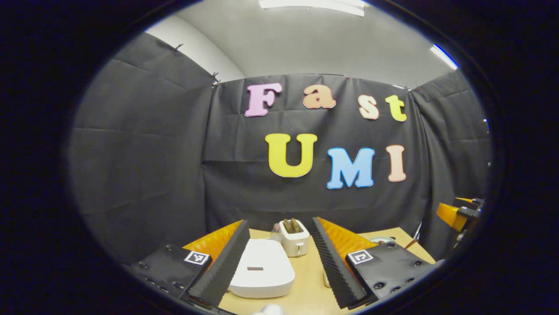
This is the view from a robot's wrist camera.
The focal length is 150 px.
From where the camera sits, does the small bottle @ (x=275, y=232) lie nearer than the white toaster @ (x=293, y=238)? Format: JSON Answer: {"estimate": false}
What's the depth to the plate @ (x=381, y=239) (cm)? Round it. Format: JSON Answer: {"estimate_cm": 59}
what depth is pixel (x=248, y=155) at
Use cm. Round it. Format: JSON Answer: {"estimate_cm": 78}
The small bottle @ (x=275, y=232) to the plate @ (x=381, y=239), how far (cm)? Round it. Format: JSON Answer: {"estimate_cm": 70}
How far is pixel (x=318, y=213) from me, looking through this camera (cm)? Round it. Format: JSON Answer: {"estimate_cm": 71}
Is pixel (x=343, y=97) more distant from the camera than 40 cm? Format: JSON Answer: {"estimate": true}
